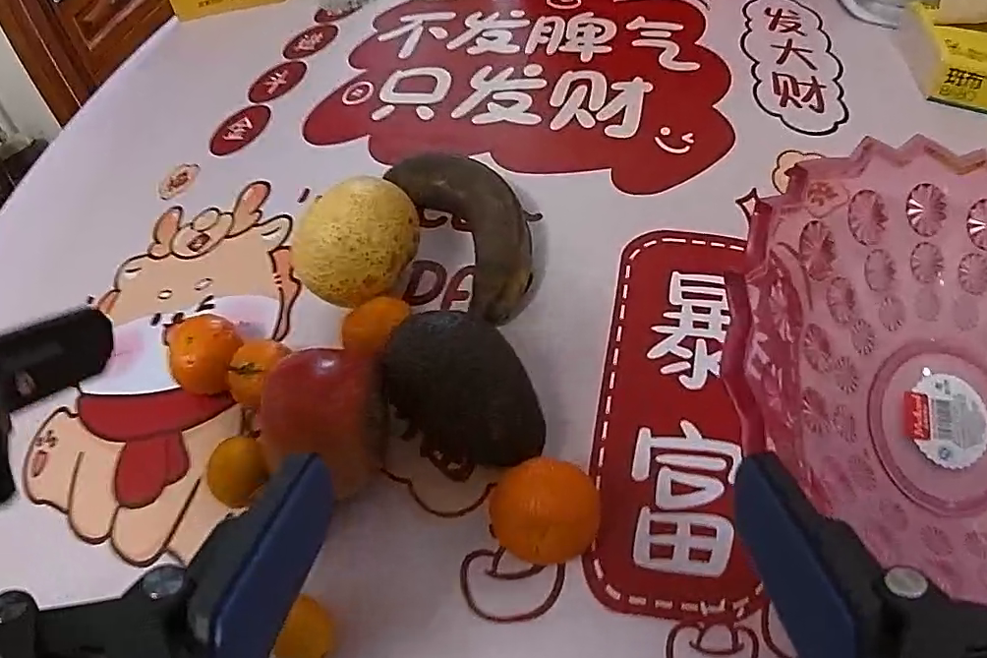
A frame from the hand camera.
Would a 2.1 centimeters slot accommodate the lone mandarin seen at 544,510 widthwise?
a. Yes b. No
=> b. No
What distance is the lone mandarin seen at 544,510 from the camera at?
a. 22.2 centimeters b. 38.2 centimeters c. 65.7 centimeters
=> a. 22.2 centimeters
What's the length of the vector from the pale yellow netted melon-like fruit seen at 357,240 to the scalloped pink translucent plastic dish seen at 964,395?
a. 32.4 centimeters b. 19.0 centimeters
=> a. 32.4 centimeters
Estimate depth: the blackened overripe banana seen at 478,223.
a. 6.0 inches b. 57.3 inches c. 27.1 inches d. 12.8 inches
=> d. 12.8 inches
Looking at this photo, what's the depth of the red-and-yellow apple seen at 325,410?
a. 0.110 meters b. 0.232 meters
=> b. 0.232 meters
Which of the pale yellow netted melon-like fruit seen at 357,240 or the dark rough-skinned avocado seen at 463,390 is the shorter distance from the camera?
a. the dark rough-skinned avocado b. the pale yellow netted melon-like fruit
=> a. the dark rough-skinned avocado
